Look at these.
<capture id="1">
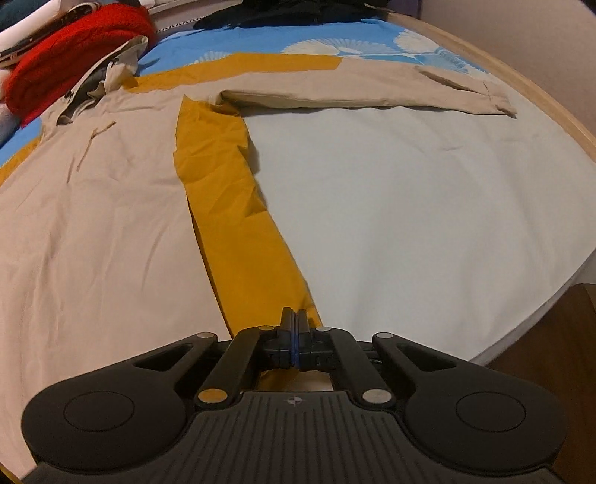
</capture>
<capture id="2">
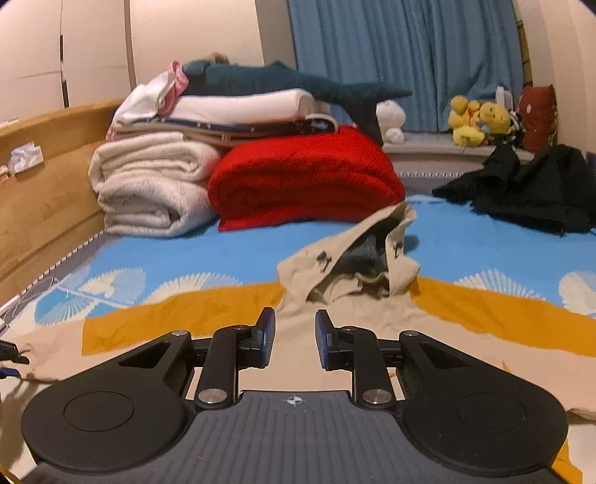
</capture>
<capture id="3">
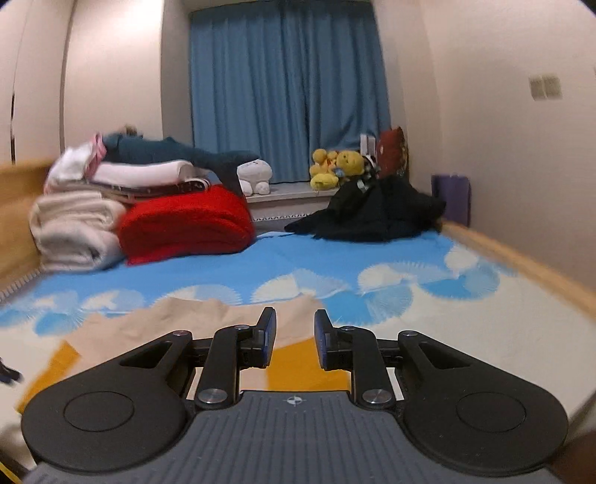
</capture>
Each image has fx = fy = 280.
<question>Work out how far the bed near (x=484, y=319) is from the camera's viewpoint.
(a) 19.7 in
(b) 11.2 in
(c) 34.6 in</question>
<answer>(a)</answer>
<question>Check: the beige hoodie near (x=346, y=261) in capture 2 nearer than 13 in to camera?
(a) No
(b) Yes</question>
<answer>(a)</answer>
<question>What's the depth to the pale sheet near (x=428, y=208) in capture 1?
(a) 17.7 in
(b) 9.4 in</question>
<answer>(b)</answer>
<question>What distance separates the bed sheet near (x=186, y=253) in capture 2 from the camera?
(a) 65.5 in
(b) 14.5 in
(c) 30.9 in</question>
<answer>(c)</answer>
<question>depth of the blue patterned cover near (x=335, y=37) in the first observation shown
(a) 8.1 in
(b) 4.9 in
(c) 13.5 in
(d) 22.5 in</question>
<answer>(d)</answer>
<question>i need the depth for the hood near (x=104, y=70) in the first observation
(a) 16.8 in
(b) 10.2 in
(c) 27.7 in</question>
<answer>(a)</answer>
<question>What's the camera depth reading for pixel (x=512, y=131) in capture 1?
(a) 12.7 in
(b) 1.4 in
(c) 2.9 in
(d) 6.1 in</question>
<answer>(a)</answer>
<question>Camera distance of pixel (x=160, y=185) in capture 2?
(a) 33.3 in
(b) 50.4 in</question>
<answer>(a)</answer>
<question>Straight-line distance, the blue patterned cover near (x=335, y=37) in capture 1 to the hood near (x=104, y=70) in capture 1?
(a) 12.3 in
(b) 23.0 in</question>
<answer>(b)</answer>
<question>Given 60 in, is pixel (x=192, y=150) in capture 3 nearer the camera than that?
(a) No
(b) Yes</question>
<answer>(b)</answer>
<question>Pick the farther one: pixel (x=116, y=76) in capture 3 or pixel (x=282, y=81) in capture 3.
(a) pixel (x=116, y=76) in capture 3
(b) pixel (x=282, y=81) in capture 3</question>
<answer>(b)</answer>
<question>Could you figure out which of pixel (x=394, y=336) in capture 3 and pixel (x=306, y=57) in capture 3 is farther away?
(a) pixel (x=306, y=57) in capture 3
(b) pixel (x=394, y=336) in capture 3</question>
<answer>(a)</answer>
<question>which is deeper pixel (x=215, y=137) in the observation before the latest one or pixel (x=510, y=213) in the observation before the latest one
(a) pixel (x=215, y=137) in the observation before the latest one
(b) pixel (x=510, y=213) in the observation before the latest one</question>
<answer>(a)</answer>
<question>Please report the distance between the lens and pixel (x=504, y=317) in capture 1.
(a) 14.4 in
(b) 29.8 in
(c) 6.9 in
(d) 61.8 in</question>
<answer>(c)</answer>
